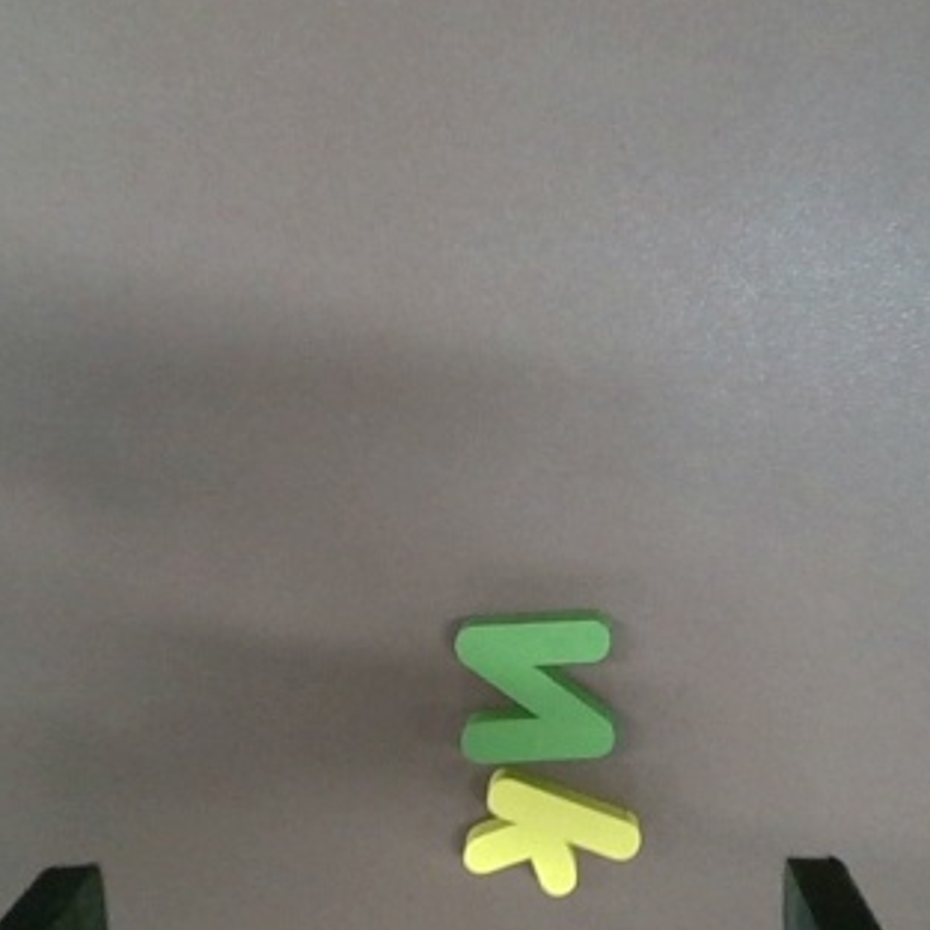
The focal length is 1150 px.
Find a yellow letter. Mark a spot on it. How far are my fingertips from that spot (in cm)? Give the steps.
Where the fingertips would meet: pixel (447, 881), depth ≈ 16.4 cm
Yellow letter: pixel (554, 833), depth ≈ 24.3 cm
Ahead = object depth - fingertip depth = 24.3 - 16.4 = 7.9 cm
Right of the fingertips ≈ 1.7 cm
Down from the fingertips ≈ 1.9 cm
Distance = √(ahead² + right² + down²) = √(7.9² + 1.7² + 1.9²) = 8.3 cm
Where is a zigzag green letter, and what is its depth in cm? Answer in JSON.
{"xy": [536, 681], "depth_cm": 23.9}
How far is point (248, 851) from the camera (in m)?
0.25
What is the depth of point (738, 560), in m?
0.24
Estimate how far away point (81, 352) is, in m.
0.24
